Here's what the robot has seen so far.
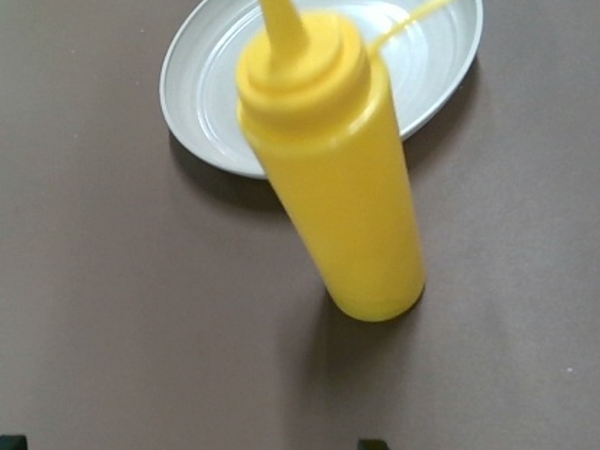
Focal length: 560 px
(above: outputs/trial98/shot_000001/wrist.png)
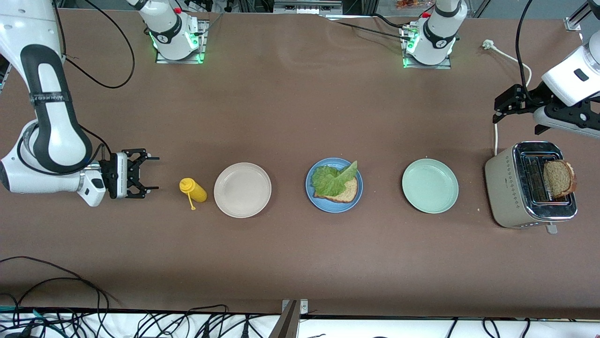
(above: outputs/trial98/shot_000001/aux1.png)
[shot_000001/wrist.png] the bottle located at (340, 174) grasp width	4.5 centimeters
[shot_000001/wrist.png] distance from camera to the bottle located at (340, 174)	17.0 centimeters
